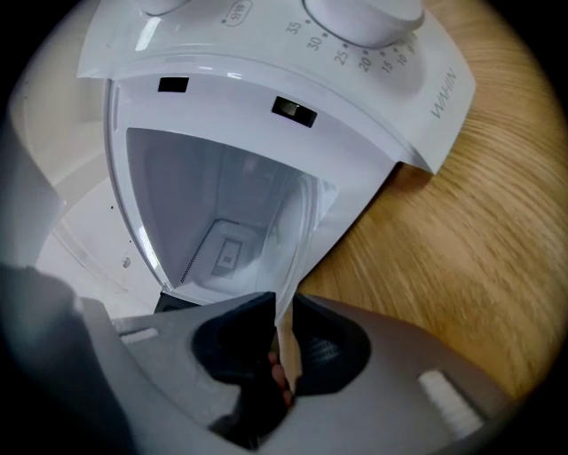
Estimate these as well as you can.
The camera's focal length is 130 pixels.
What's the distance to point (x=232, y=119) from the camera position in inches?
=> 2.5 inches
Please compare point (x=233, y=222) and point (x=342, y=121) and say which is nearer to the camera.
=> Point (x=342, y=121)
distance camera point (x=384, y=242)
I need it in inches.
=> 3.7 inches
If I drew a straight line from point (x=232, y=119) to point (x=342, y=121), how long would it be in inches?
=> 2.5 inches
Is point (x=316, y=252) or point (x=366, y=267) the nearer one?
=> Point (x=366, y=267)
